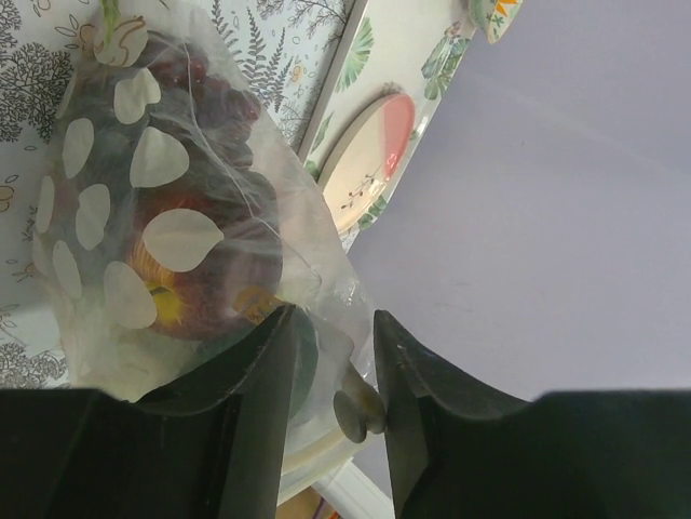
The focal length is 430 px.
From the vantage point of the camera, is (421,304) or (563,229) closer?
(563,229)

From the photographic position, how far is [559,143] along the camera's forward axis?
2.110ft

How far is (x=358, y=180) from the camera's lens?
577 millimetres

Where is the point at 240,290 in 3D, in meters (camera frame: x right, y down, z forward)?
(-0.038, 0.010, 0.165)

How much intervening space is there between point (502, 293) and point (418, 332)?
0.16 meters

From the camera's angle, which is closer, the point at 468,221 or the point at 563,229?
the point at 563,229

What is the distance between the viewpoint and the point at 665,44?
577mm

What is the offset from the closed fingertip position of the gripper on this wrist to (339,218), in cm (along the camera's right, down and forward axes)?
(0.5, -8.1, 45.3)

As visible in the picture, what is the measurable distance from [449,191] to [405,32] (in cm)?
31.2

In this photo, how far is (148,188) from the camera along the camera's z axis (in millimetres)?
180

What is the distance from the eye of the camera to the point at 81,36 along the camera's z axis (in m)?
0.21

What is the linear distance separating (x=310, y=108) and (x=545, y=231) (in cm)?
44.7

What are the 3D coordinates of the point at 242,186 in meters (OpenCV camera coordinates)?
(-0.041, -0.034, 0.185)

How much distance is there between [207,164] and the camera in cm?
18.6

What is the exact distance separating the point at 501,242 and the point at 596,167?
175mm

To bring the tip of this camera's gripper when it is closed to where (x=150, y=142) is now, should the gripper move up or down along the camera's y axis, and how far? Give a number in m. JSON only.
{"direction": "up", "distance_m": 0.072}

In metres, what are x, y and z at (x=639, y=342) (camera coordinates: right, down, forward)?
(0.454, 0.118, 0.628)

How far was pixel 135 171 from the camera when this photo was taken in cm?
18.4

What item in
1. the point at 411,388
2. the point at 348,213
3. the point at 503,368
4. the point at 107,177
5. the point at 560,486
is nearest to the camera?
the point at 560,486

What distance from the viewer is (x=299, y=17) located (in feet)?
1.08

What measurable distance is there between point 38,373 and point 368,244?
22.27 inches

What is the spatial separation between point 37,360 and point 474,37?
723 millimetres

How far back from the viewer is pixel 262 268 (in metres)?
0.17

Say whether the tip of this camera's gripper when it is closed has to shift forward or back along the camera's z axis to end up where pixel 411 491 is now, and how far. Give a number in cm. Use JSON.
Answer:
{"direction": "back", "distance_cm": 8.1}

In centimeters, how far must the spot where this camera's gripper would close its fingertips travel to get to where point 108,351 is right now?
11.4

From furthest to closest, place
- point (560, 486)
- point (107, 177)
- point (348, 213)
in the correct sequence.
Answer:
point (348, 213) → point (107, 177) → point (560, 486)
